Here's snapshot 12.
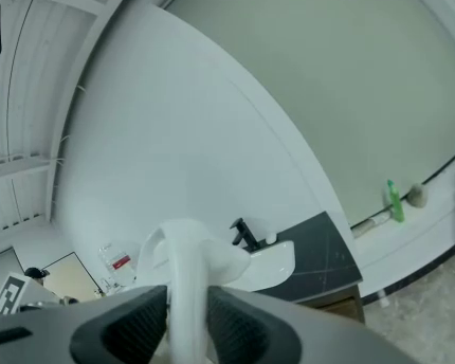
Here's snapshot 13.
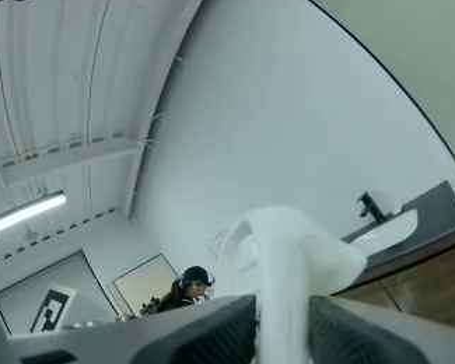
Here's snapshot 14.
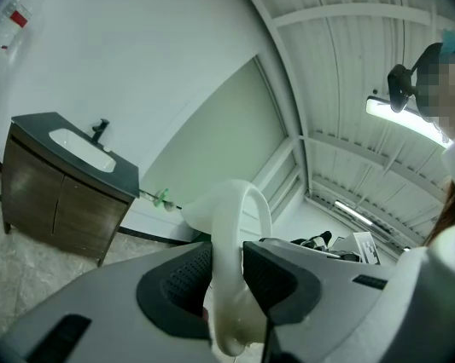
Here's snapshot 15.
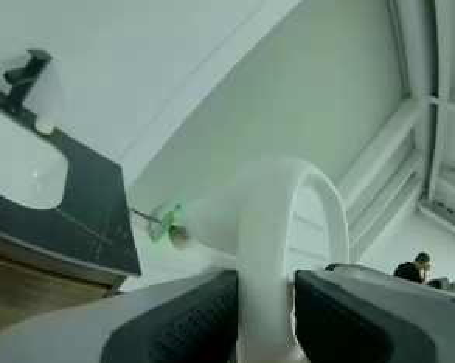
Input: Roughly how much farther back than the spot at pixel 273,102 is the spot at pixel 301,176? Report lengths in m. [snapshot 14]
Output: 1.720
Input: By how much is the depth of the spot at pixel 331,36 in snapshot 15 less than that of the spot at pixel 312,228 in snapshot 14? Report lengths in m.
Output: 3.171
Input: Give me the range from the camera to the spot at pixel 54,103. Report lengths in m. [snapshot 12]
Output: 0.930
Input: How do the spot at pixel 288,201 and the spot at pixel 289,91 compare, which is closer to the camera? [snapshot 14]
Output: spot at pixel 289,91
